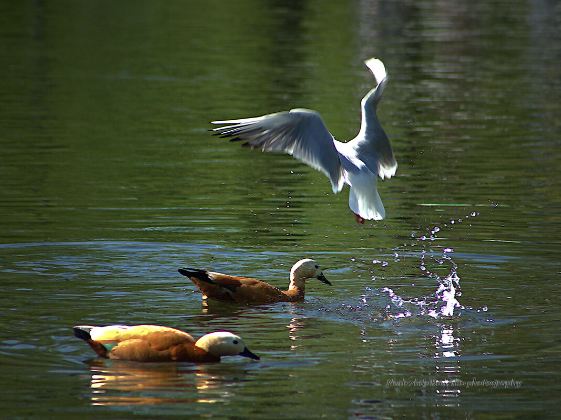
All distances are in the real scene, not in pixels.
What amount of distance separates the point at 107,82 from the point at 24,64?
20.5ft

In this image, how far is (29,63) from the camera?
6000 cm

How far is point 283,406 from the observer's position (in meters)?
13.3

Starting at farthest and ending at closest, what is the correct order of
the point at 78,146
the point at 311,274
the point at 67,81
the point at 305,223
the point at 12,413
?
the point at 67,81 → the point at 78,146 → the point at 305,223 → the point at 311,274 → the point at 12,413

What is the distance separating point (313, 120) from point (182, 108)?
2718cm

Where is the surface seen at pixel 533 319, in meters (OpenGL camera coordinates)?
(2.44, -1.06, -17.58)

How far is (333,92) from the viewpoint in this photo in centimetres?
5147

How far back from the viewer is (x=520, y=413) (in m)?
13.3

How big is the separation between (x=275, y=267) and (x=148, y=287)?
8.40 ft

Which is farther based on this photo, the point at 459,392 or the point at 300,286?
the point at 300,286

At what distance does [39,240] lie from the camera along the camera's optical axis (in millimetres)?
22735

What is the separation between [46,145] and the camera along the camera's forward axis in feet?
119

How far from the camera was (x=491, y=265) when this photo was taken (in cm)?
2147

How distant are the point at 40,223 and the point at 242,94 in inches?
1033

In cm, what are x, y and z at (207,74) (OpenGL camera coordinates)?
(-233, 435, -5853)

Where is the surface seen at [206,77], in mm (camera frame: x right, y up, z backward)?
(-2318, 4181, -57407)

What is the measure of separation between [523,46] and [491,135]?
1437 inches

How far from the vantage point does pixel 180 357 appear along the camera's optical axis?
596 inches

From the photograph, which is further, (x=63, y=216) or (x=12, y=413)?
(x=63, y=216)

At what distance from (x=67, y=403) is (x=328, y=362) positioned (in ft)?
8.96

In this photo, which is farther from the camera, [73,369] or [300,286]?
[300,286]

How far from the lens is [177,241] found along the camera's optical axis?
76.2 feet

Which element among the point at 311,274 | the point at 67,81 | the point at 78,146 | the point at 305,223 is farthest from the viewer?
the point at 67,81
